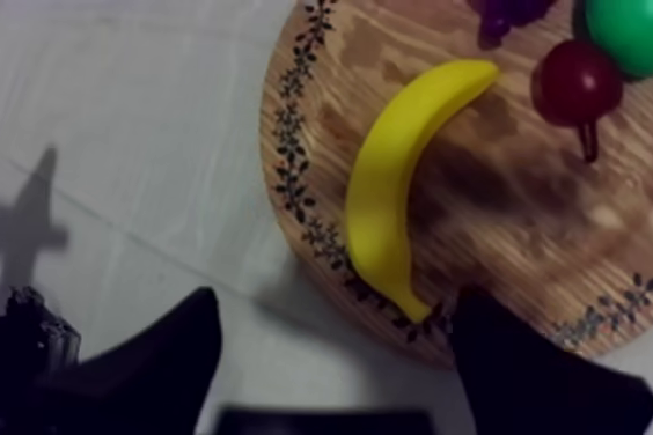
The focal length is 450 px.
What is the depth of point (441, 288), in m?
0.244
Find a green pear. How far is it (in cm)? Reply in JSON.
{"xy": [638, 30], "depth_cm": 18.2}
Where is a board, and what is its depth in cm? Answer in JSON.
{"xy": [647, 266], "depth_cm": 21.2}
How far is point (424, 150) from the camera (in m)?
0.256
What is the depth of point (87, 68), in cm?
34.1
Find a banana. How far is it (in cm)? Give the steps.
Pixel: (398, 174)
Endpoints: (376, 291), (442, 64)
Apparent size = √((442 - 376)² + (291 - 64)²) = 236 px
True size ≈ 12.5 cm
Distance from the camera = focal length · true size / apparent size = 450 · 12.5 / 236 = 23.8 cm
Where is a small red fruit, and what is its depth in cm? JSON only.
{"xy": [578, 82], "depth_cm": 19.8}
